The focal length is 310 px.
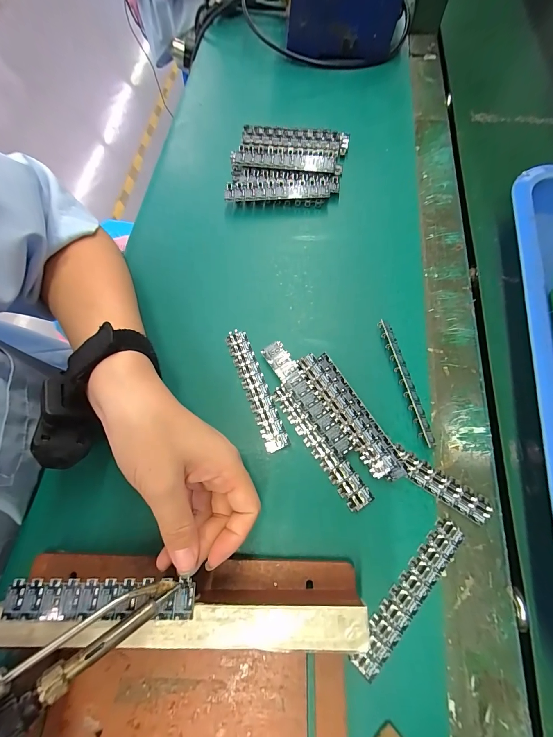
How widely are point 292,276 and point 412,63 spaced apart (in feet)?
1.379

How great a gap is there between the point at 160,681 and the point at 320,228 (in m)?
0.383

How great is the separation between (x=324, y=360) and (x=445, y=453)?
0.388 ft

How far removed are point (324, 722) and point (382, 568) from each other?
88 mm

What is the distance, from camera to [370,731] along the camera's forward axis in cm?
17.8

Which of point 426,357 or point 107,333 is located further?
point 426,357

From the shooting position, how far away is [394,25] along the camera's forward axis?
0.434 m

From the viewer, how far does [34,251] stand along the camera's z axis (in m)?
0.210

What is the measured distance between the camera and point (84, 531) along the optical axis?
22.3cm

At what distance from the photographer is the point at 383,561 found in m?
0.211

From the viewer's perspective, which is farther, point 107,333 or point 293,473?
point 293,473

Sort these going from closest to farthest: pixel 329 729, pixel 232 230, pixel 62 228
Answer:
pixel 329 729 < pixel 62 228 < pixel 232 230

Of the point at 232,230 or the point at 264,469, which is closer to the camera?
the point at 264,469

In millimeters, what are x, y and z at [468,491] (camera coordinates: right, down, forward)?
(140, 90, 223)

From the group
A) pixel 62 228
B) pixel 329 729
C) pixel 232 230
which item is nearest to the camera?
pixel 329 729

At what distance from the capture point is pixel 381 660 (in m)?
0.190

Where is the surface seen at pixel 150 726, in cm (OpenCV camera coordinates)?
(-7.4, 21.1, 18.0)

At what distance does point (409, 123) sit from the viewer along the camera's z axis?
37.1cm

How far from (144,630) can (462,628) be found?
196mm

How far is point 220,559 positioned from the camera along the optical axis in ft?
0.600

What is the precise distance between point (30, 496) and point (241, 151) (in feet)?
1.272

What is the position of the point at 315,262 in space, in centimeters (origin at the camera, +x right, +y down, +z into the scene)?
(3.8, -10.5, 30.4)

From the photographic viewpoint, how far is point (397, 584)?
20.5 cm
